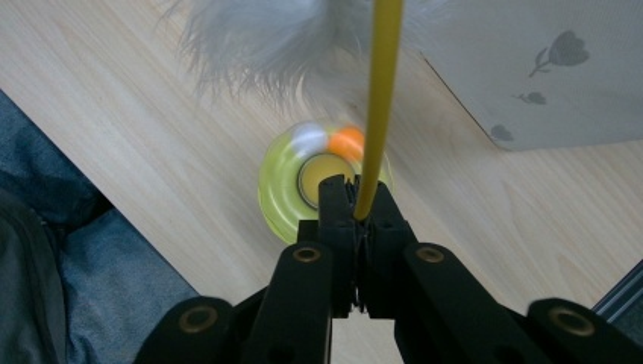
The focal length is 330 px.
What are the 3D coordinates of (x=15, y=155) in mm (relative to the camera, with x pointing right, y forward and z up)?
(-281, 302, 24)

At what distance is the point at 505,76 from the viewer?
0.216m

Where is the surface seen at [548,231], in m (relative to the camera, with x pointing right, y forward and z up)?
(0.205, 0.295, -0.045)

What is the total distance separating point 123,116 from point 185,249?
0.121 meters

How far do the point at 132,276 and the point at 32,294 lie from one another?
0.243ft

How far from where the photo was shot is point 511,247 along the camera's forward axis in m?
0.293

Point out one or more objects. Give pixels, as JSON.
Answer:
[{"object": "grey feather tuft", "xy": [258, 38]}, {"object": "thin yellow stick", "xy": [382, 97]}]

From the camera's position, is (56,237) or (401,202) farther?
(56,237)

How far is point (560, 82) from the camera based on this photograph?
18.6 centimetres

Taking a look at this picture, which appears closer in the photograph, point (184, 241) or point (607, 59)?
point (607, 59)

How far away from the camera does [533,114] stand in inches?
8.74

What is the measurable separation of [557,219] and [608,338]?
0.295 meters

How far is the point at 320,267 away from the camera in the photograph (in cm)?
7.0

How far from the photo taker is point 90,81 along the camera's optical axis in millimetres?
266

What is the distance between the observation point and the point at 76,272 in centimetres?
30.3

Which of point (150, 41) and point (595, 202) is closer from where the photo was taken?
point (150, 41)

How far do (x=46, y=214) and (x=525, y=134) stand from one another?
454mm

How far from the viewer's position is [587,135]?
201mm
